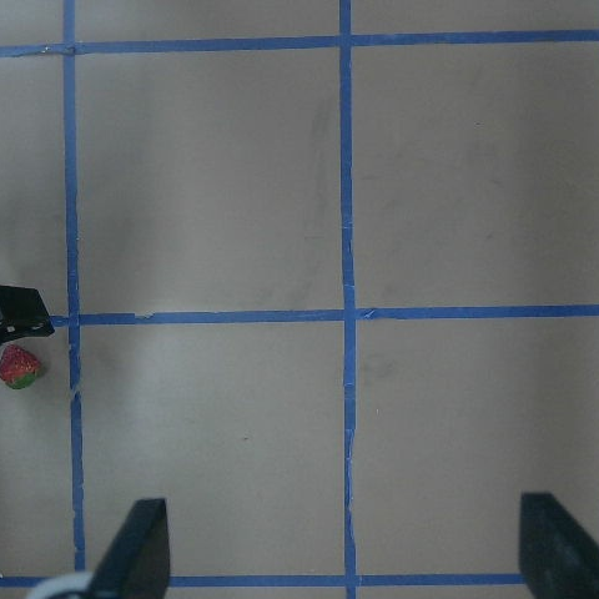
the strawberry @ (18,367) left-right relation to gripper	Left
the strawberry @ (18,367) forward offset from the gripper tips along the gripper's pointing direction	32.1 cm
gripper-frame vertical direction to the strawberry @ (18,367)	Down
